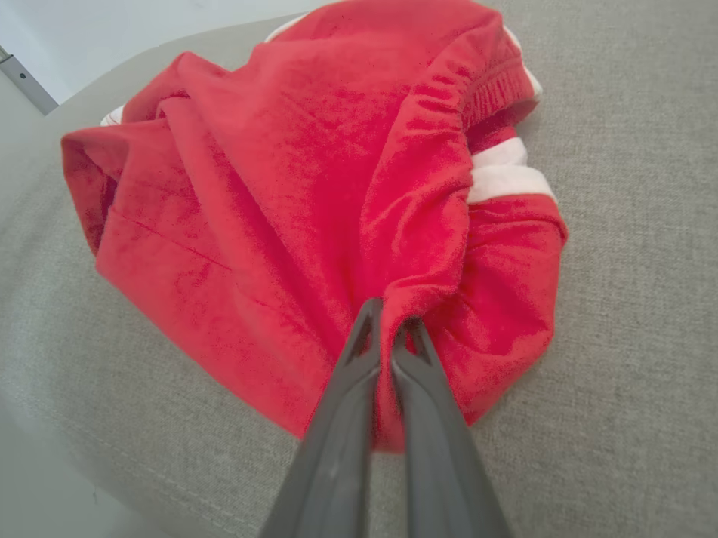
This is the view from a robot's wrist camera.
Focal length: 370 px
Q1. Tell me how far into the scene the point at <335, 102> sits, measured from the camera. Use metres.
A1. 0.142 metres.

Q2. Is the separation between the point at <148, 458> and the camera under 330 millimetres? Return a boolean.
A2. True

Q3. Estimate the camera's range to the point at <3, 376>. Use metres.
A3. 0.205 metres.

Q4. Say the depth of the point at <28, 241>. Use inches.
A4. 10.9 inches.

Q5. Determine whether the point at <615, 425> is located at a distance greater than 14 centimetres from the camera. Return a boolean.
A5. False

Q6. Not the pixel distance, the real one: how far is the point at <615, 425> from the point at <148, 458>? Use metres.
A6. 0.168 metres.

